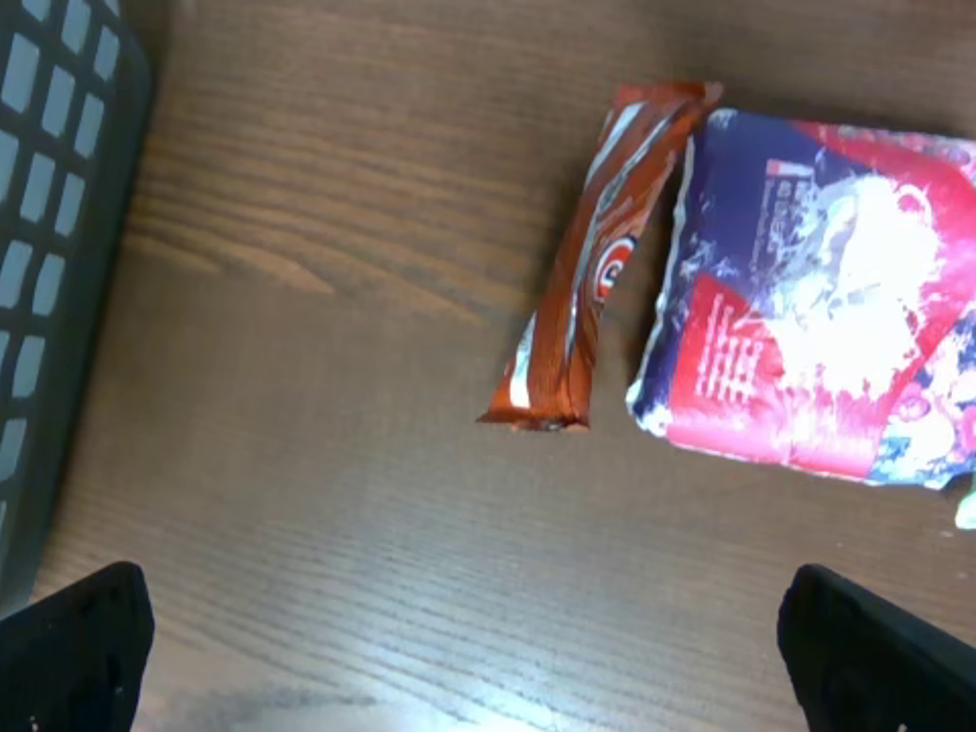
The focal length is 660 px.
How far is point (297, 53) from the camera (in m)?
0.344
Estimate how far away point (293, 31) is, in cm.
34.5
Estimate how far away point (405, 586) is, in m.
0.311
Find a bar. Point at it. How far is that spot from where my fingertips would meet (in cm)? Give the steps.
Where the fingertips would meet: pixel (457, 601), depth ≈ 9.5 cm
Bar: pixel (596, 257), depth ≈ 29.0 cm
Forward = object depth - fingertip depth = 29.0 - 9.5 = 19.5 cm
Right of the fingertips ≈ 5.9 cm
Down from the fingertips ≈ -8.2 cm
Distance = √(forward² + right² + down²) = √(19.5² + 5.9² + (-8.2)²) = 22.0 cm
